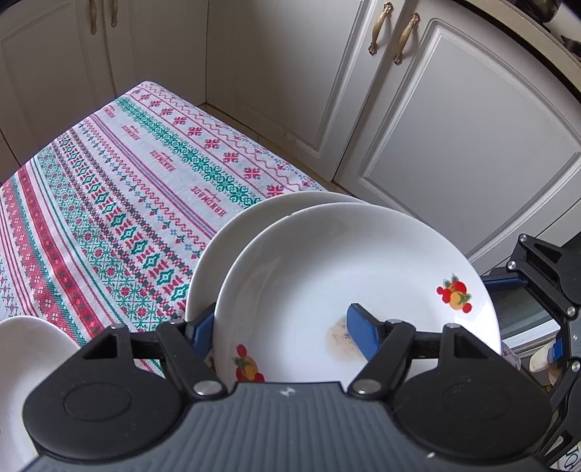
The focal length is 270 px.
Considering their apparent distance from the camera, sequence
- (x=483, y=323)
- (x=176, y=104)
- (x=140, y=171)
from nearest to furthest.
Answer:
1. (x=483, y=323)
2. (x=140, y=171)
3. (x=176, y=104)

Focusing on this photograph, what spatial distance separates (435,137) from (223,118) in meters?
0.812

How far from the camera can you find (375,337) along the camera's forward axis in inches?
4.29

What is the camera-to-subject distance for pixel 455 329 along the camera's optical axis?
0.085 meters

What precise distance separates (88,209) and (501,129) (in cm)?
72.2

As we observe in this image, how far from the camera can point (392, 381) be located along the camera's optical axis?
60mm

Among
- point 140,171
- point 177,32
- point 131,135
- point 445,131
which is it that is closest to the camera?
point 140,171

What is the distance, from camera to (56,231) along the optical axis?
0.587 feet

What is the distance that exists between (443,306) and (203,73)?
108.4 cm

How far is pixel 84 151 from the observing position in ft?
0.741

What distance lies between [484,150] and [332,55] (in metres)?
0.436

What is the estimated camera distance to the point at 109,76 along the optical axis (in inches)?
22.08

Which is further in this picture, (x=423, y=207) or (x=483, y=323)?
(x=423, y=207)

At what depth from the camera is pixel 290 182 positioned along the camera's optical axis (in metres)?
0.244

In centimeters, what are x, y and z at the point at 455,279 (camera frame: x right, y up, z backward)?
(11.7, -2.4, -16.3)

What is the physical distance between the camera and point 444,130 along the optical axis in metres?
0.520

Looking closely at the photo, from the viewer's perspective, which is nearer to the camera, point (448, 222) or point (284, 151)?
point (448, 222)

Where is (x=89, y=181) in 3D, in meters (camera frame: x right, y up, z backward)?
(-0.197, 0.063, -0.209)

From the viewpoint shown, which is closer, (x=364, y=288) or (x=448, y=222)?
(x=364, y=288)

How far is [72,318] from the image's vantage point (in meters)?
0.151

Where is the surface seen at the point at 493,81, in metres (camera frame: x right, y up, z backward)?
(0.423, 0.338, -0.359)

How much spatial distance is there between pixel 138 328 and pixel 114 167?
16.4cm

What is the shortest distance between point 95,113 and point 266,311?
33.4 centimetres
